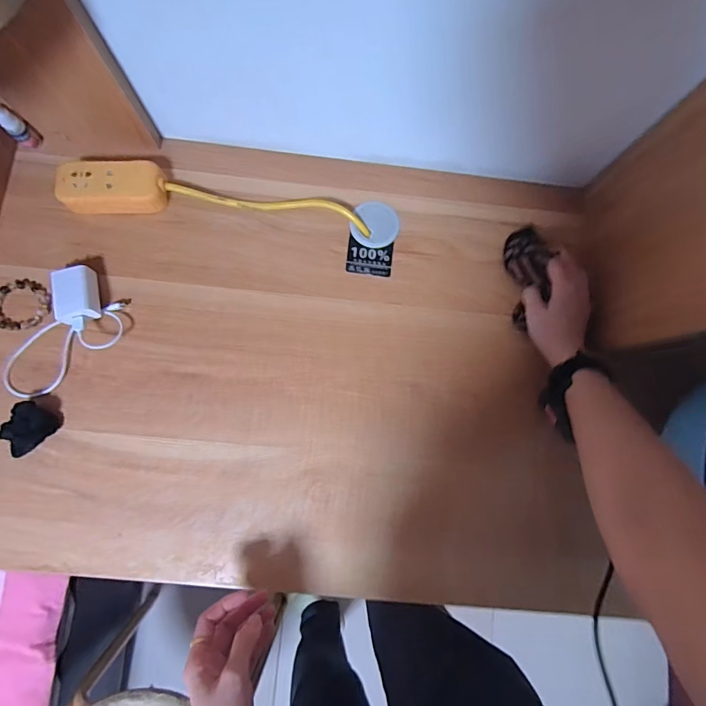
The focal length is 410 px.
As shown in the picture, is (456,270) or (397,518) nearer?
(397,518)

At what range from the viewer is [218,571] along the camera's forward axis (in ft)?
1.561

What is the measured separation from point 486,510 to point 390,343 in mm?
229

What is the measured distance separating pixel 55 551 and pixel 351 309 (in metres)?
0.437

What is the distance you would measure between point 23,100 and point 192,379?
38.2 cm

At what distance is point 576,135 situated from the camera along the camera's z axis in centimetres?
50.8

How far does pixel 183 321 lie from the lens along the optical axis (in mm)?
510

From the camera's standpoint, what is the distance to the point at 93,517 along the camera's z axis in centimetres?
47.2

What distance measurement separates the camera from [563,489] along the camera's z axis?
0.463 meters

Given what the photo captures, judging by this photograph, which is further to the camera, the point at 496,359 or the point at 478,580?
the point at 496,359

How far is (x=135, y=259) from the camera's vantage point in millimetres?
524

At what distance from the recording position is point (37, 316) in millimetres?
501

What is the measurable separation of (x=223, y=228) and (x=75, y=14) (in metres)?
0.232

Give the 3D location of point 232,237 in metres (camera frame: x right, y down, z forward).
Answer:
(-0.156, -0.149, 0.533)

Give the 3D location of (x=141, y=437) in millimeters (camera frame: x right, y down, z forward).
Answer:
(-253, 101, 492)

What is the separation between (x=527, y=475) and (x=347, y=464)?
0.212 metres

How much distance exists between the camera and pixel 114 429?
49.3cm

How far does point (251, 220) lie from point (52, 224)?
0.831 feet

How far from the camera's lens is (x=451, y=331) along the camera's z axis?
20.73 inches

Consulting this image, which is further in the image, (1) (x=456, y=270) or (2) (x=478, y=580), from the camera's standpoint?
(1) (x=456, y=270)

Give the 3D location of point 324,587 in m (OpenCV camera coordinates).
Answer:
(-0.033, 0.271, 0.477)
